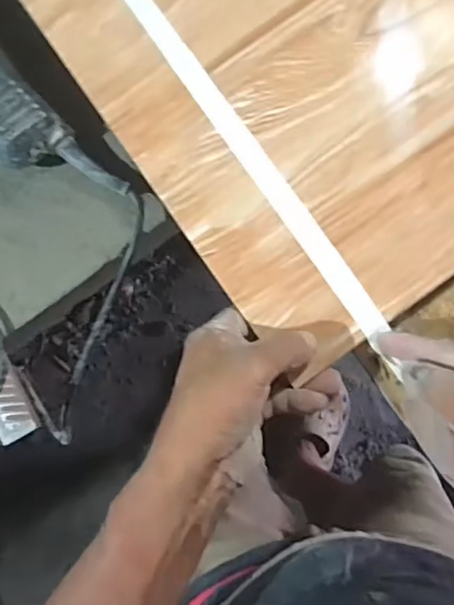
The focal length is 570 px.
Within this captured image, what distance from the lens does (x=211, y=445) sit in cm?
32.4

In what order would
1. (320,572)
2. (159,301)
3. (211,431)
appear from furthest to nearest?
(159,301) → (320,572) → (211,431)

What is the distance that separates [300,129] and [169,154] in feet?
0.310

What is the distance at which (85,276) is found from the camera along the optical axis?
0.458m

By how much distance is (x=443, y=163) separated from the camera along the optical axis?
390 millimetres

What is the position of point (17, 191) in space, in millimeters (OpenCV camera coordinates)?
(-165, -90, 459)

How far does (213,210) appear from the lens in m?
0.397

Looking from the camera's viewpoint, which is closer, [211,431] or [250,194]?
[211,431]

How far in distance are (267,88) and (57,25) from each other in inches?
6.21

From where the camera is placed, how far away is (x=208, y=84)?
0.395 meters

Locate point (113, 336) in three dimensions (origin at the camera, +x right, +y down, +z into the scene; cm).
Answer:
(-26.1, 7.3, 136.6)

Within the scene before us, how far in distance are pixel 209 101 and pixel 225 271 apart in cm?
12.1

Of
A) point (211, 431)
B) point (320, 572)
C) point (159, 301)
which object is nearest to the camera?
point (211, 431)

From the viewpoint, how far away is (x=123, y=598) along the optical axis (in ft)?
1.043

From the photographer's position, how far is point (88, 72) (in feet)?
1.309

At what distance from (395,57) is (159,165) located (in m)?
0.185

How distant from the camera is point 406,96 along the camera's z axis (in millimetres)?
388

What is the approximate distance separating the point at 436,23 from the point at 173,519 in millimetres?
370

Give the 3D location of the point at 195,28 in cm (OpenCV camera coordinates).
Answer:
(-2.2, -19.7, 39.5)

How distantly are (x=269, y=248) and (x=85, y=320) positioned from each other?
40.66 inches

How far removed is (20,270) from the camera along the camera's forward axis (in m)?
0.460

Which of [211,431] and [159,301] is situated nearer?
[211,431]
